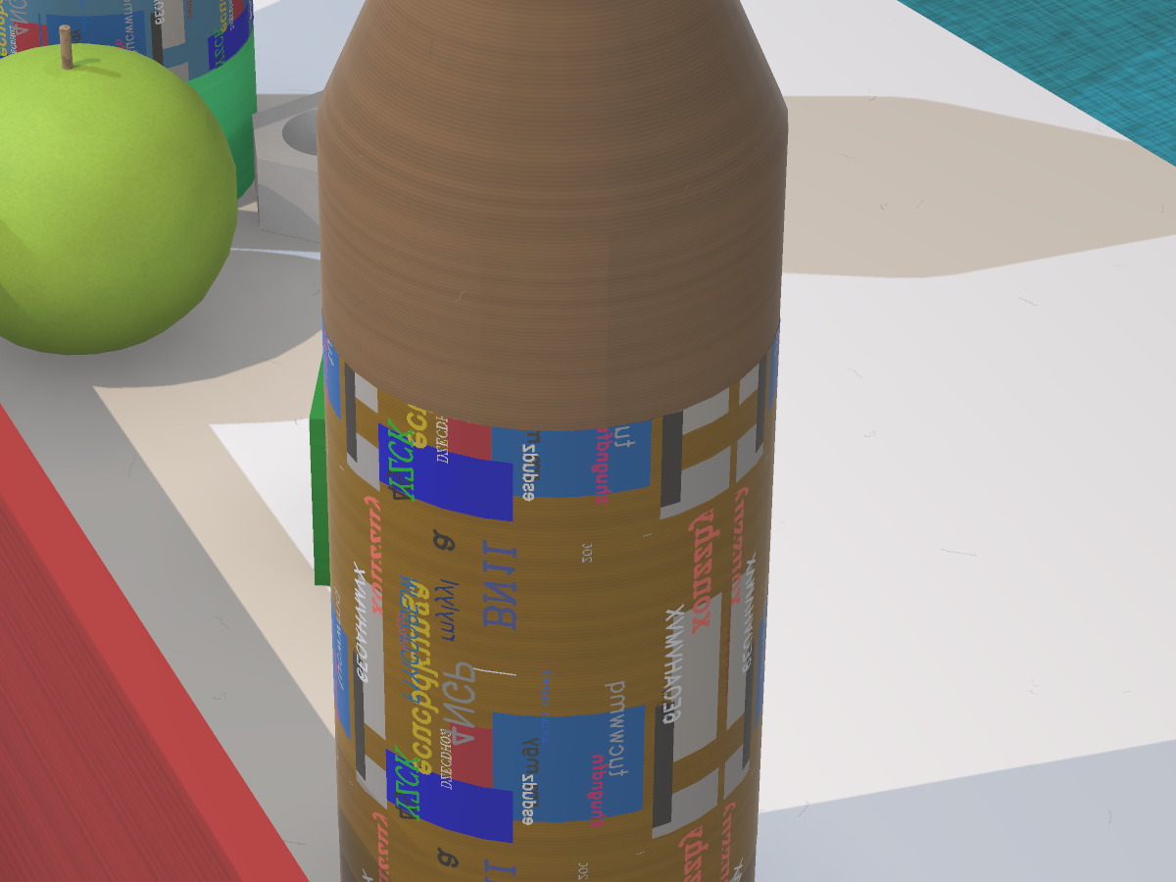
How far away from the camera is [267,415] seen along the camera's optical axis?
0.887 metres

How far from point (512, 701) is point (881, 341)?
295 millimetres

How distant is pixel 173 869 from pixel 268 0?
0.495m

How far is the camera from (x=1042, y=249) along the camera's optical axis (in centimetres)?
95.2

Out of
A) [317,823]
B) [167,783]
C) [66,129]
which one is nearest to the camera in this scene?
[167,783]

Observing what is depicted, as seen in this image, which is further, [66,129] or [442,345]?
[66,129]

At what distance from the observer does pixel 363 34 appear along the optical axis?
1.991 feet

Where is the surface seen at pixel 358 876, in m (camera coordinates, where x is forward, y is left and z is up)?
(0.687, 0.041, -0.077)

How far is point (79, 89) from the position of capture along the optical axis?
34.38 inches

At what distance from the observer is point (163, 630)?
2.681 feet

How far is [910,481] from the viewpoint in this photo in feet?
2.843

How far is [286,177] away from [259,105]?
0.230ft

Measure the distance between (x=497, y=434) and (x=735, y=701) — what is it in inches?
3.10

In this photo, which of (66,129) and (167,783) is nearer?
(167,783)

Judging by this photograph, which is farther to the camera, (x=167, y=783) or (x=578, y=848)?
(x=578, y=848)

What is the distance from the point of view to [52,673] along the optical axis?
0.644 m

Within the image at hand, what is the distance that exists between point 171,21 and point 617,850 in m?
0.331

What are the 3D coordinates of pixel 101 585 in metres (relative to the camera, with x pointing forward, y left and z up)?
(0.626, 0.079, -0.023)

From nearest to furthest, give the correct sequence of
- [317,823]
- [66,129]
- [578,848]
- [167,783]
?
1. [167,783]
2. [578,848]
3. [317,823]
4. [66,129]

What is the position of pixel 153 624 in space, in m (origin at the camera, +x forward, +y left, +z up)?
(0.819, 0.092, -0.039)

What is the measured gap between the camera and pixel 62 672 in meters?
0.637

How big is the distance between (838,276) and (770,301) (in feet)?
1.036

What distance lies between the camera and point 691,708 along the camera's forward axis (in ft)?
2.139
